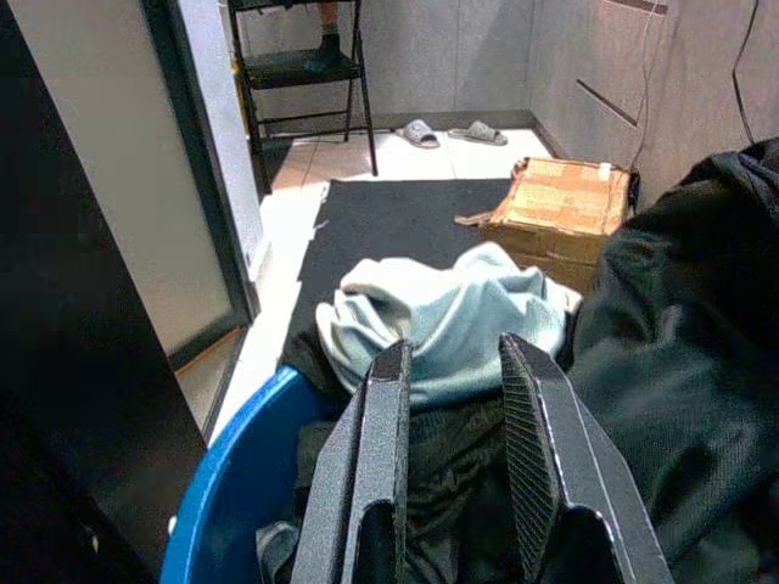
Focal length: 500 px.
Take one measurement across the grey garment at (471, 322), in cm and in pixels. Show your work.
Actual size ≈ 14.0 cm
Edge pixels: (321, 343), (565, 310)
Apparent size = √((565 − 321)² + (343 − 310)²) = 246 px
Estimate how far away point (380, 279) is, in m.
0.279
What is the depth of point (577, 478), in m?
0.070
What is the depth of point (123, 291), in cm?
26.2
